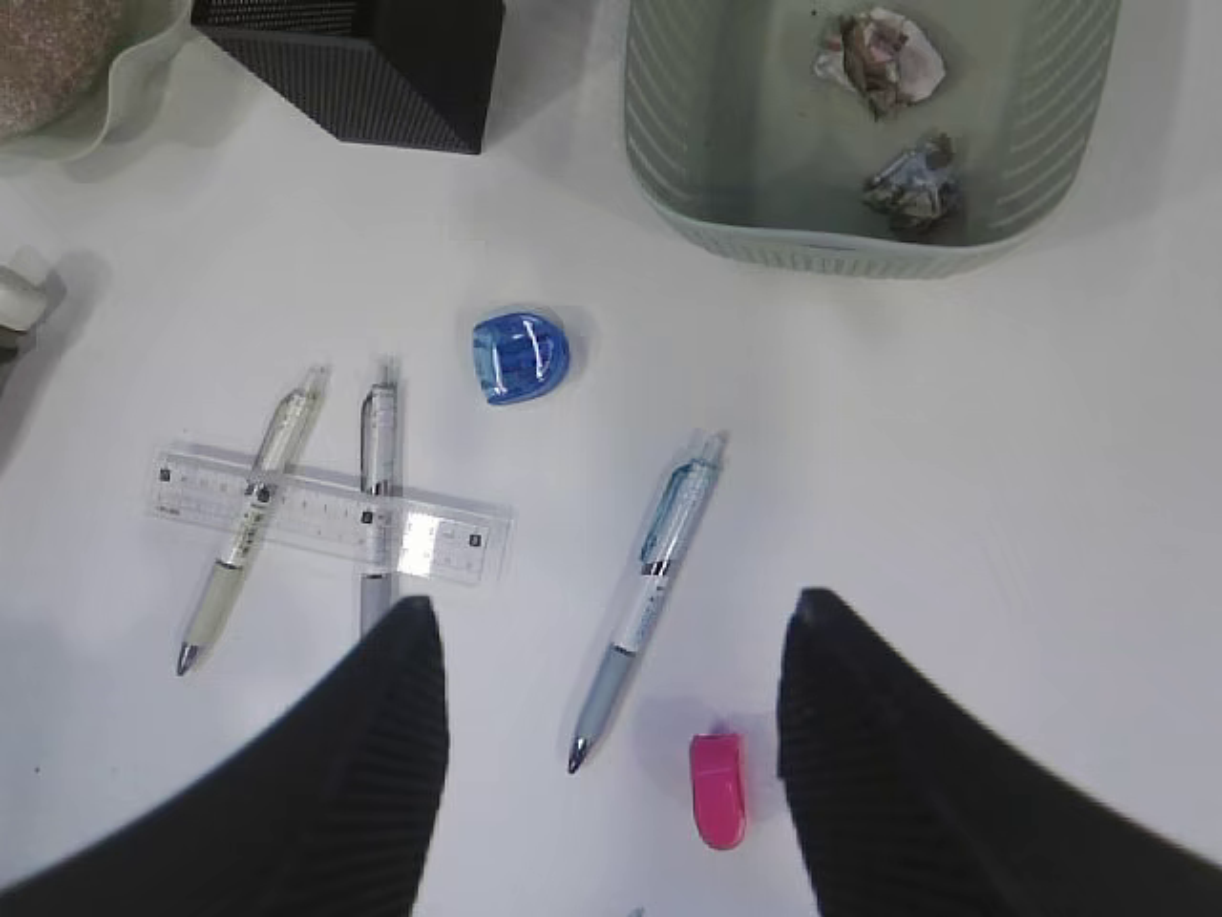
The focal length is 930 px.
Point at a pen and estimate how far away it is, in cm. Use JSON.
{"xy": [690, 488], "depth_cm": 38.7}
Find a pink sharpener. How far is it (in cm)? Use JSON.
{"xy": [718, 801], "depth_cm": 34.5}
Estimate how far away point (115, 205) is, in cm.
46.4
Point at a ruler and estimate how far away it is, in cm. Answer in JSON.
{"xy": [447, 539], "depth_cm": 41.2}
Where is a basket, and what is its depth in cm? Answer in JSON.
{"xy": [753, 153], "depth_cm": 39.9}
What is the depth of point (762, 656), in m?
0.383
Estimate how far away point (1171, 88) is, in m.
0.372
